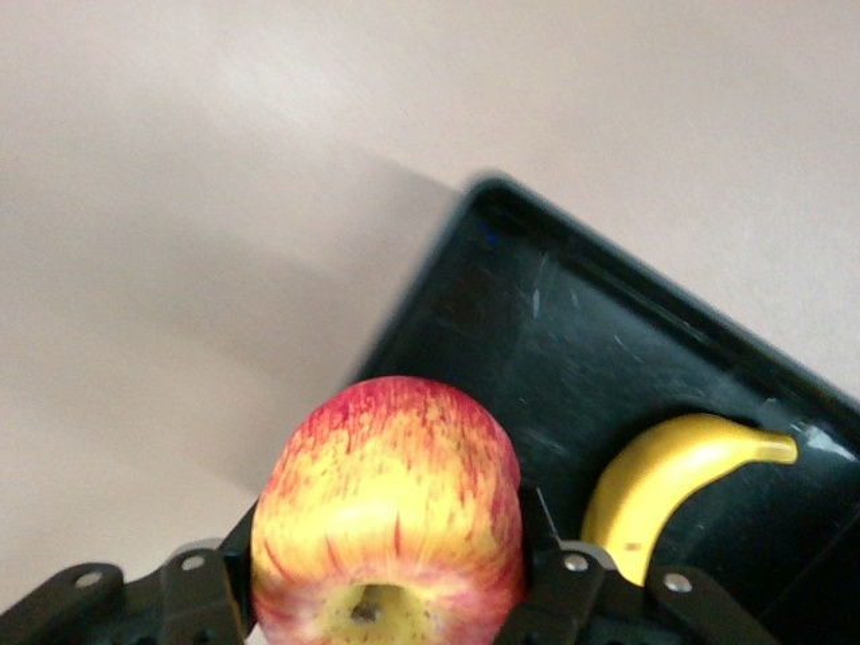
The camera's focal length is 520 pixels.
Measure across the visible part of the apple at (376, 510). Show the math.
Real span ≈ 6.1 cm
Edges: (255, 510), (520, 510)
Span in the image = 520 - 255 = 265 px
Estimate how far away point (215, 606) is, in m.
0.092
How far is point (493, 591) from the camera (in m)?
0.108
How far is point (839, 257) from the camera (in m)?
0.294
